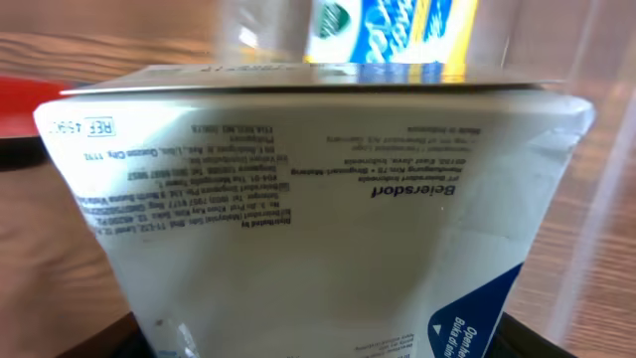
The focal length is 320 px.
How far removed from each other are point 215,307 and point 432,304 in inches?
1.65

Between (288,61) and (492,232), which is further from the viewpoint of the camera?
(288,61)

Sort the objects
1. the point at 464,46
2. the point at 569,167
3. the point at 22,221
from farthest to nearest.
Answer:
the point at 22,221, the point at 569,167, the point at 464,46

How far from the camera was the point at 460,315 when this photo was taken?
0.06 m

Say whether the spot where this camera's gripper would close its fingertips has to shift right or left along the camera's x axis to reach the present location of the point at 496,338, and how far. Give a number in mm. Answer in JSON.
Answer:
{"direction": "right", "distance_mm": 36}

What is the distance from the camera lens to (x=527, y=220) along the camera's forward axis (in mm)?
56

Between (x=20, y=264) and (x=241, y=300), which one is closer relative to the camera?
(x=241, y=300)

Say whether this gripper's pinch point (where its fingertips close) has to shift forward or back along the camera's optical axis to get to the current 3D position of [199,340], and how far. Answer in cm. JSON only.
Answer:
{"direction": "back", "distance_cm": 3.1}

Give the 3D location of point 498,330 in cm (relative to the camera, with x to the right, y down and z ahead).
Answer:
(3.6, 3.0, 6.3)

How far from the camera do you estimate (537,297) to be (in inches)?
8.01

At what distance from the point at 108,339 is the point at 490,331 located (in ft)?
0.24

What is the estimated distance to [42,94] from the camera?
5.67 inches

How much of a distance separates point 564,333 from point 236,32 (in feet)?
0.94

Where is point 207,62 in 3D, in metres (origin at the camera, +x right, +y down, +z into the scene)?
(-0.073, -0.078, 0.218)

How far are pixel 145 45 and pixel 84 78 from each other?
5.8cm

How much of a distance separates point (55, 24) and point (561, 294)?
395 mm

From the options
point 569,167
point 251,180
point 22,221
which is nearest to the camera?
point 251,180

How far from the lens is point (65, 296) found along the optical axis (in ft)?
0.92

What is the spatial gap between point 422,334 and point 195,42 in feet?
0.73

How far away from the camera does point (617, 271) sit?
0.630ft

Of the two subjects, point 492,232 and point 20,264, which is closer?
point 492,232

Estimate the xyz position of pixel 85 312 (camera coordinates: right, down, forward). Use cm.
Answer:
(-19.9, 11.7, 27.7)

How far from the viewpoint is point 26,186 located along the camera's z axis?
0.27m

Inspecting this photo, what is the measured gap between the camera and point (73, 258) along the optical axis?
10.63 inches

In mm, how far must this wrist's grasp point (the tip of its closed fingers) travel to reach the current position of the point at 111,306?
257

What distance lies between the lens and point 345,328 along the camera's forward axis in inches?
2.55

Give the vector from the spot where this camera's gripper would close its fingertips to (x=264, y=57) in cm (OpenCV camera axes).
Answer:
(-3.3, -11.4, 11.5)
